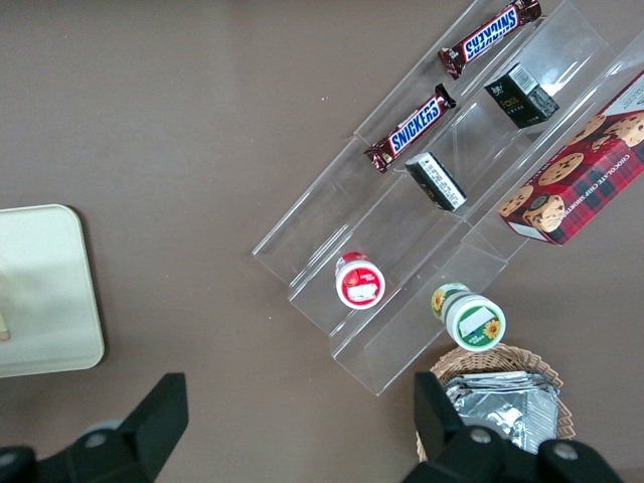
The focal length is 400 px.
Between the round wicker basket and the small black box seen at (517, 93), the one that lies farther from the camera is the round wicker basket.
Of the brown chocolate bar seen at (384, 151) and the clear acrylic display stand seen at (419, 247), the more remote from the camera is the clear acrylic display stand.
